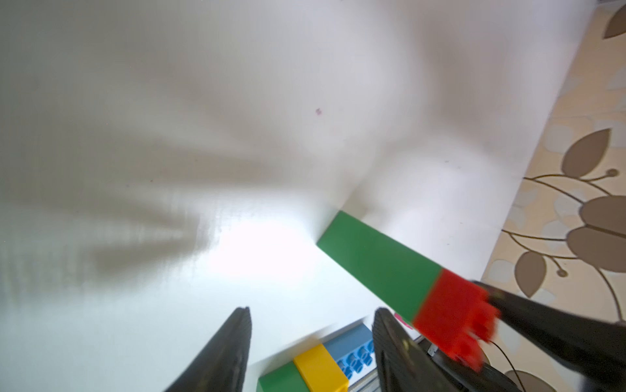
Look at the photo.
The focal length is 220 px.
Hey, can you tell me if the green brick at (394, 271) is narrower than 6 cm? Format: JSON
=> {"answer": true}
In the picture, does the path from the green brick at (394, 271) to the yellow brick at (322, 374) go down or up? Format: JSON
=> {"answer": "down"}
